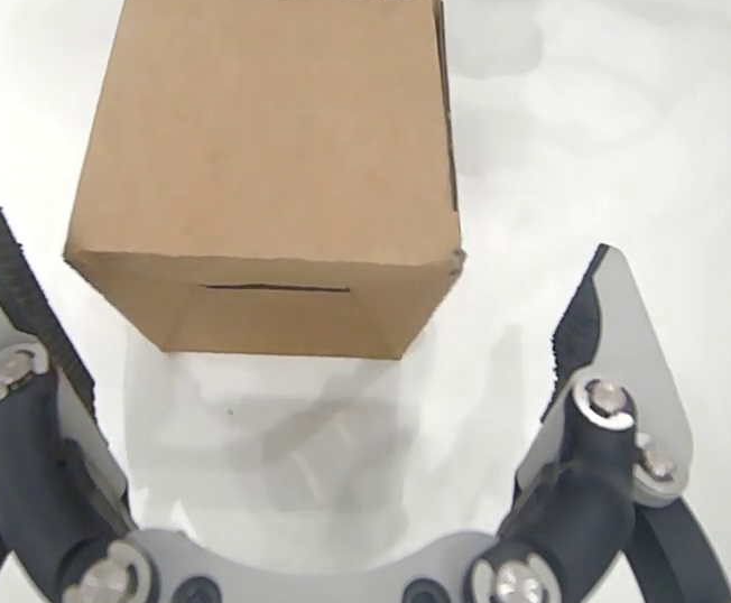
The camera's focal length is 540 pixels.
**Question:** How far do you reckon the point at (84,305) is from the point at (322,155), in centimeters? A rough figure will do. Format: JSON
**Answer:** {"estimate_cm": 11}

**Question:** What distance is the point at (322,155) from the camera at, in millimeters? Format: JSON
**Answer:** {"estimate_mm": 111}

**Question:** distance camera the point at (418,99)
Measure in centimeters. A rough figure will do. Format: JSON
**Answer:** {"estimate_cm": 12}

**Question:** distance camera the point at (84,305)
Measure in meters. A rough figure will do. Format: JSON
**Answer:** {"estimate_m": 0.18}

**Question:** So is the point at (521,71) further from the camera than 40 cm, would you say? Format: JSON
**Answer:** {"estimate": false}

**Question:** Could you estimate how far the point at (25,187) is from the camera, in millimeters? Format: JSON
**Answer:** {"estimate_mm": 187}

